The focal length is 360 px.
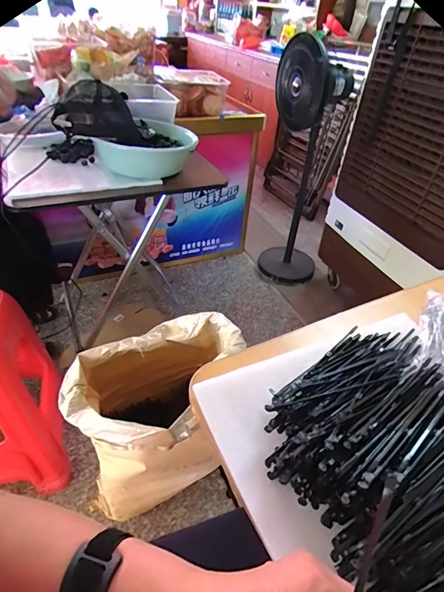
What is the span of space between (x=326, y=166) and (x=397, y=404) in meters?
2.04

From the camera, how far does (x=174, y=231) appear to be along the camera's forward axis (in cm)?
172.8

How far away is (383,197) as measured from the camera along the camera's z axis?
52.51 inches

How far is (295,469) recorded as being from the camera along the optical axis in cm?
33.9

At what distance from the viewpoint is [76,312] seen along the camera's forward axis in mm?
1510

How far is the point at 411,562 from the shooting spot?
292 mm

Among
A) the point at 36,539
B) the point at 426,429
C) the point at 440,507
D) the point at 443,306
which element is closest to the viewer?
the point at 36,539

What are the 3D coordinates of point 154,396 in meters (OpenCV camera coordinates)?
(-0.207, 0.309, 1.090)

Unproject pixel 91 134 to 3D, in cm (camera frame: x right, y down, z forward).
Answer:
(-35.1, -43.3, 95.4)

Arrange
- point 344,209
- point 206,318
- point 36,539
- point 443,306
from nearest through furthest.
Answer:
point 36,539, point 443,306, point 206,318, point 344,209

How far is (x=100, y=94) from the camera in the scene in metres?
0.95

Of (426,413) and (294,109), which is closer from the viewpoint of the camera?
(426,413)

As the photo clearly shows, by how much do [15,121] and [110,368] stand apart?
0.94 m

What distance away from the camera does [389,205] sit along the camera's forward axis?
132.0cm

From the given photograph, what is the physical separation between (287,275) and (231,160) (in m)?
0.64

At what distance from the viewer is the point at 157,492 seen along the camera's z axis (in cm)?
93.2

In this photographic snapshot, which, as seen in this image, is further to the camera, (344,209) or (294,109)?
(344,209)

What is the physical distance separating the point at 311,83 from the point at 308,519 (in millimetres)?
1344

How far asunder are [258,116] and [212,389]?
1.41m

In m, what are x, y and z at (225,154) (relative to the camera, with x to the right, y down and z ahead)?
(0.016, -0.649, 1.629)

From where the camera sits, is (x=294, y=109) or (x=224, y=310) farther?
(x=224, y=310)

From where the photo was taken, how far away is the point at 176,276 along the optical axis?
1.77m

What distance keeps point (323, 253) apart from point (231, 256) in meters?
0.50
